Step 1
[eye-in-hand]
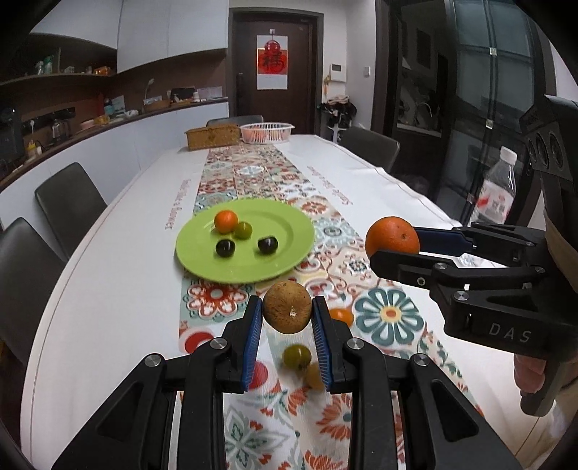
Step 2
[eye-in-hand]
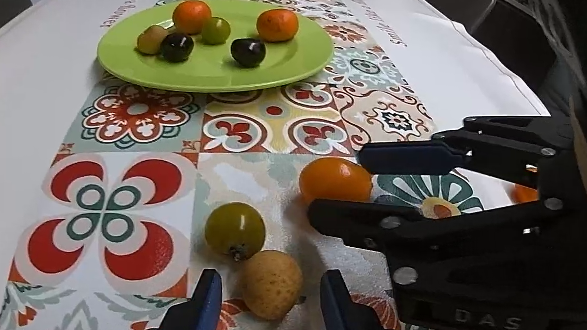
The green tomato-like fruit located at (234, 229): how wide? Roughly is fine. 0.03 metres
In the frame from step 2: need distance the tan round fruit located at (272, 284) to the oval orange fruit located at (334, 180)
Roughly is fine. 0.06 metres
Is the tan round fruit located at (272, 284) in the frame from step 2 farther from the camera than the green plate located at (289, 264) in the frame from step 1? nope
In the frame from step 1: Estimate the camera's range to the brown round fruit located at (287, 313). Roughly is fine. 0.11 metres
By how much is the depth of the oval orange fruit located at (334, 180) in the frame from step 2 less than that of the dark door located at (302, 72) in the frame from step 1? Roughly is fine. 1.72 metres
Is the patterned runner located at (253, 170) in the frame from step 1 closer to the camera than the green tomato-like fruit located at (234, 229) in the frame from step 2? nope
